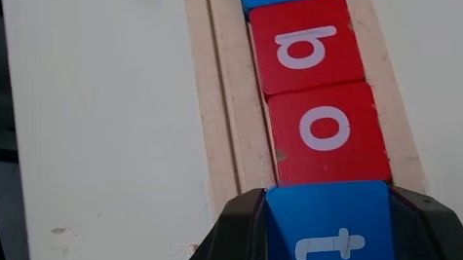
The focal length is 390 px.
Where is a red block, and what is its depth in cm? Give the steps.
Location: (304, 38)
Opposite edges: (256, 52), (354, 36)
Apparent size = √((354 - 256)² + (52 - 36)²) = 99 px
Physical size ≈ 2.9 cm
Distance from the camera = focal length · physical size / apparent size = 390 · 2.9 / 99 = 11.4 cm
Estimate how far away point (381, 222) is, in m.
0.093
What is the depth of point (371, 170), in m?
0.105
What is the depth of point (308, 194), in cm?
9.5
